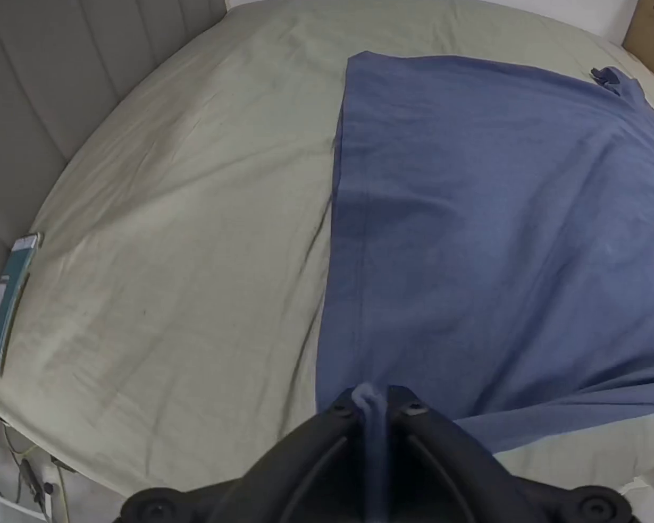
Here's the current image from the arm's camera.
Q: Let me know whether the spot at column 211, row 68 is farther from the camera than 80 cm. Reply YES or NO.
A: NO.
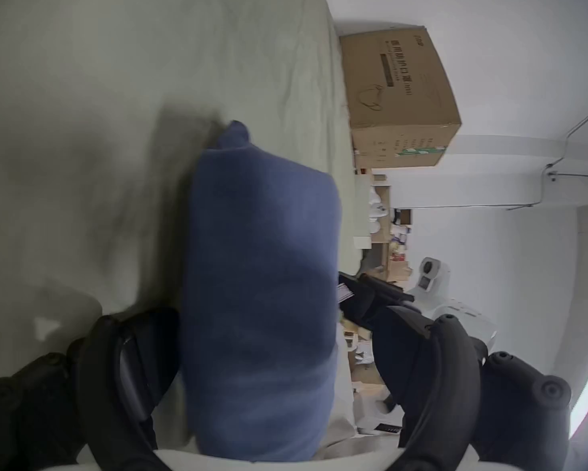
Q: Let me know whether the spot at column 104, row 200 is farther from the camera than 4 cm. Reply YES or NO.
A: YES.
